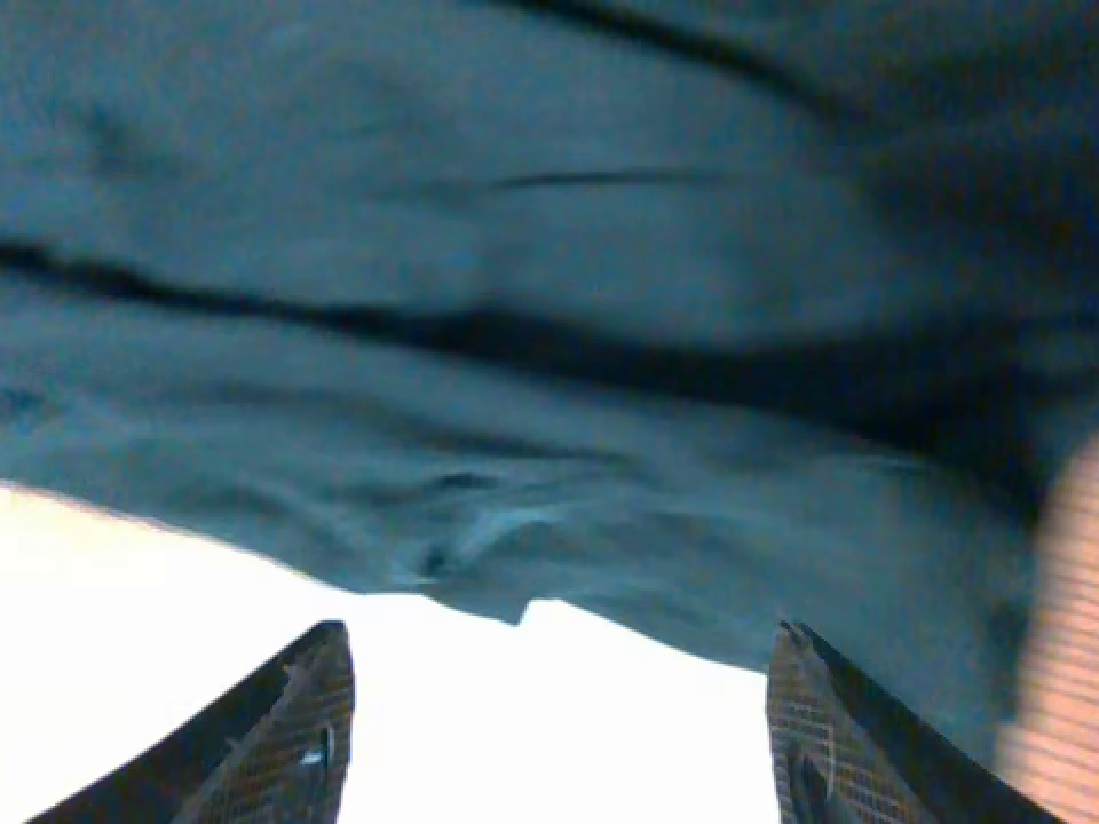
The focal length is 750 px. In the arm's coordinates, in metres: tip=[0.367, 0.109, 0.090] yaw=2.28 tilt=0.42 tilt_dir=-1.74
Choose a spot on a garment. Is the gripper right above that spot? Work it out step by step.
Garment: at (630, 307)
Spot straight below the gripper: (669, 505)
Offset right in the picture ≈ -0.011 m
Offset up in the picture ≈ 0.050 m
Picture right, in the arm's axes = (cos(yaw), sin(yaw)) = (cos(2.28), sin(2.28)) = (-0.651, 0.759)
Picture up, in the arm's axes = (-sin(yaw), cos(yaw)) = (-0.759, -0.651)
Move = offset right · picture right + offset up · picture up = -0.011 · (-0.651, 0.759) + 0.050 · (-0.759, -0.651) = (-0.031, -0.041) m
Target = tip + move = (0.367, 0.109) + (-0.031, -0.041) = (0.336, 0.068) m
Length of the move = √((-0.031)² + (-0.041)²) = 0.051 m
Lined up (within 0.02 m)? 0.051 ≥ 0.02, so no
